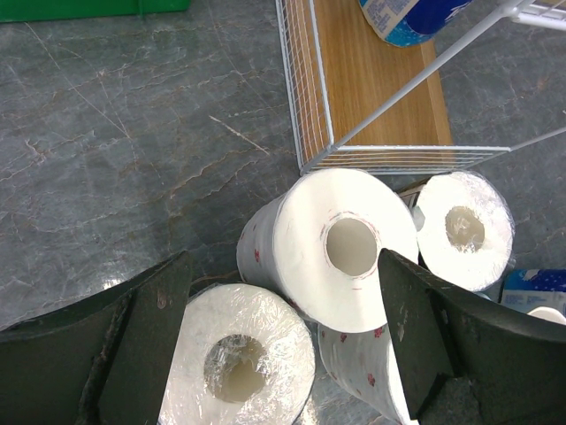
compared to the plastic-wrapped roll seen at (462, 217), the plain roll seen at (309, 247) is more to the left in this shot.
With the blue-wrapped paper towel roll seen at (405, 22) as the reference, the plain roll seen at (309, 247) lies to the left in the picture.
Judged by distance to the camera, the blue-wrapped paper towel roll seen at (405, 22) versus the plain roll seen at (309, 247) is farther.
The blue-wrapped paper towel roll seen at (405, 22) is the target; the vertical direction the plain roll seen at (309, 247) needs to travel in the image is up.
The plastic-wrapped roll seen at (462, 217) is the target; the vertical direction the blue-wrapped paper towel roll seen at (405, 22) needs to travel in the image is down.
